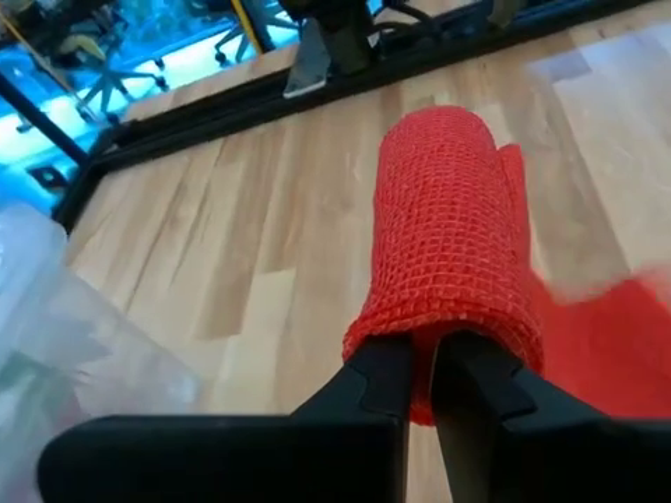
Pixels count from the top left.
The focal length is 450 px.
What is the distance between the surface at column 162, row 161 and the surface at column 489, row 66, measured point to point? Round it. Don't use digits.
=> thirty-nine centimetres
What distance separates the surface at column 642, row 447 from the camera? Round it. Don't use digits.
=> three centimetres
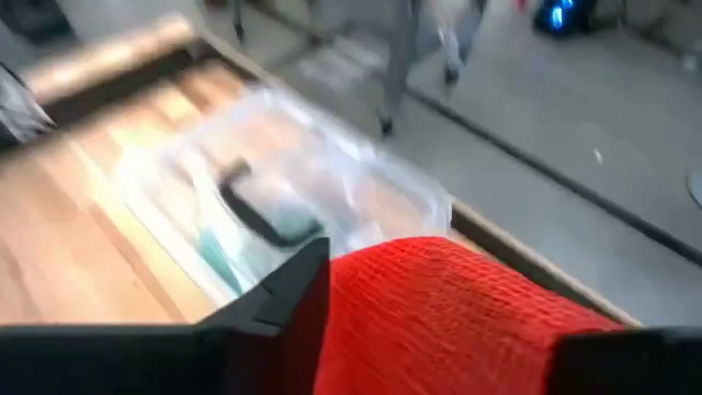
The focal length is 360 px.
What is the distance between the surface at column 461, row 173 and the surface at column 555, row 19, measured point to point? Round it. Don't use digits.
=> one hundred forty-three centimetres
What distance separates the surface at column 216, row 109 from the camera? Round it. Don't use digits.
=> fifty-nine centimetres
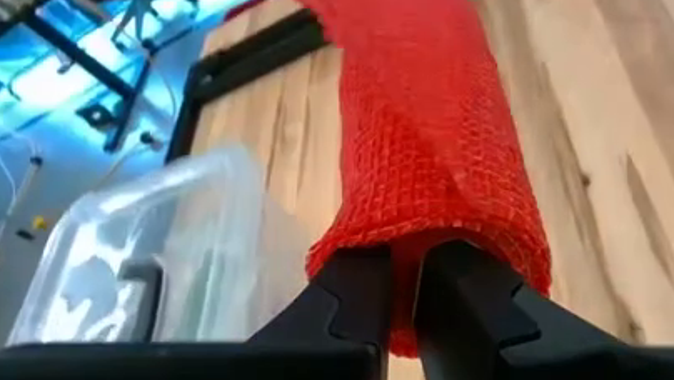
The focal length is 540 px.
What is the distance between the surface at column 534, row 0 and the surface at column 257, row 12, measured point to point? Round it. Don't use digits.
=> forty-five centimetres
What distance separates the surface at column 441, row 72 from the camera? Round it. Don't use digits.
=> twelve centimetres
